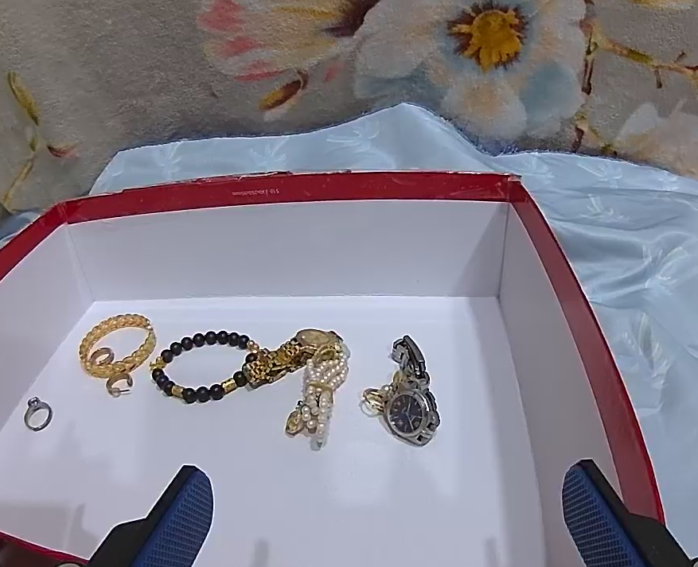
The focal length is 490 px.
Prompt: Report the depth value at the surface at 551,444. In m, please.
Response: Somewhere near 0.189 metres.

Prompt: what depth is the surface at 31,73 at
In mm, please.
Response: 407 millimetres or so.

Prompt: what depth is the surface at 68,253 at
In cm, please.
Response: It's 33.8 centimetres away.

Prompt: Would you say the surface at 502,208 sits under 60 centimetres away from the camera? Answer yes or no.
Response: Yes

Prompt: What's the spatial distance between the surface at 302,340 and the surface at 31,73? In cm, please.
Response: Roughly 42.1 centimetres in a straight line.

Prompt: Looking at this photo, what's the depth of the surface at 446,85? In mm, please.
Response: It's roughly 430 millimetres from the lens.

